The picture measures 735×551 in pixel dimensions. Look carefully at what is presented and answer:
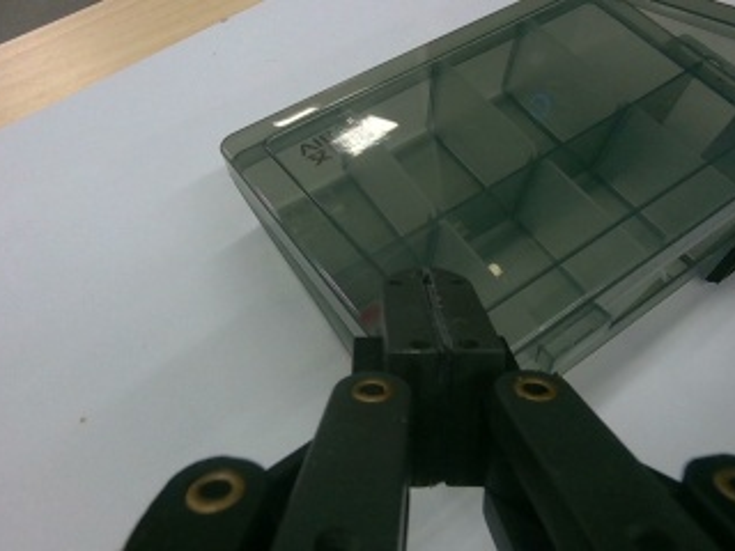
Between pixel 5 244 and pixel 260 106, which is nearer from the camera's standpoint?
pixel 5 244

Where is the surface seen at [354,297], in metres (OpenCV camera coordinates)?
(-0.004, 0.007, 0.163)

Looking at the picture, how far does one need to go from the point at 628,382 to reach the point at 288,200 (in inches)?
5.72

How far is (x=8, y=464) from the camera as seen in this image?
180mm

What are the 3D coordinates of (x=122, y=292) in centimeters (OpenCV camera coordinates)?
(-10.2, 0.7, 21.0)

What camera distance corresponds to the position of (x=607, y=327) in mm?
167

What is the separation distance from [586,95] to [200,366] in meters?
0.196

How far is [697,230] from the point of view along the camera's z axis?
0.553 feet

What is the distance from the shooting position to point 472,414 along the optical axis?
0.081 m

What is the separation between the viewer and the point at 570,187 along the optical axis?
180 millimetres

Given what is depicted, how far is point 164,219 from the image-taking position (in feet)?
0.743

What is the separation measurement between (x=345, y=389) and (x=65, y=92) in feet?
1.009

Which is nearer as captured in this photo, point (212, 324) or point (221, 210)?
point (212, 324)

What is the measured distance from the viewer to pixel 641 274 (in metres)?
0.163

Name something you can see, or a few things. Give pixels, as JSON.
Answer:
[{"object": "box", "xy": [561, 159]}]

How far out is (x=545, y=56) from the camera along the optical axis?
0.724 feet

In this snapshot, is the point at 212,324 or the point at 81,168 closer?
the point at 212,324

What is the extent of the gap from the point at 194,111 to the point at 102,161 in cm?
5.1
